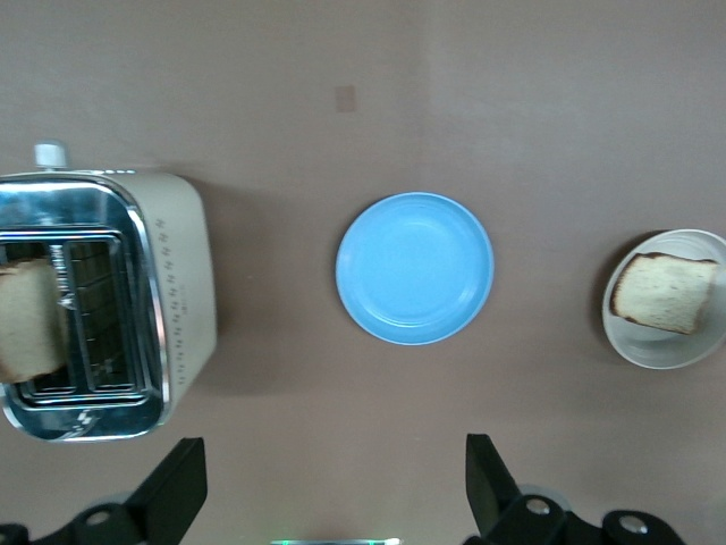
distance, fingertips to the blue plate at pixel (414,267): 42 cm.
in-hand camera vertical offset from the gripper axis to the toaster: Up by 8 cm.
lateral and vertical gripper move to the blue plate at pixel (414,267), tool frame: Right by 7 cm, up by 4 cm.
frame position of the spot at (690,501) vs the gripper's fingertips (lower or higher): Lower.
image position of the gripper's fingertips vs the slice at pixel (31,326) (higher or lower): Lower.
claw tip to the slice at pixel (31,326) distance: 35 cm.
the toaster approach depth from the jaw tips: 21 cm.
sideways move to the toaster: Left by 20 cm.
